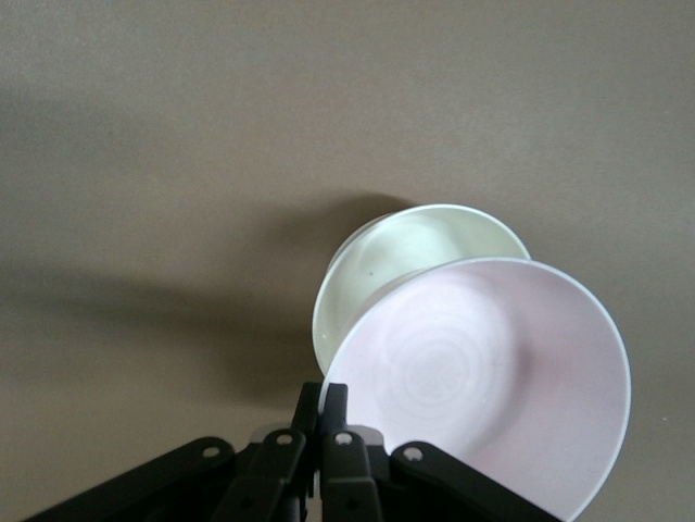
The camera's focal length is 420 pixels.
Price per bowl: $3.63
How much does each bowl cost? Each bowl costs $3.63.
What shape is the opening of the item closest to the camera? Round
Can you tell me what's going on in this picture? A black gripper is at the rim of a pale pink bowl that overlaps a pale greenish-white one on a plain beige-grey surface.
Need the farther of the white bowl near (402, 256) and the pink bowl near (489, 382) from the camera. Tell me briefly. The white bowl is farther.
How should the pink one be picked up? Gently pinch it by the rim.
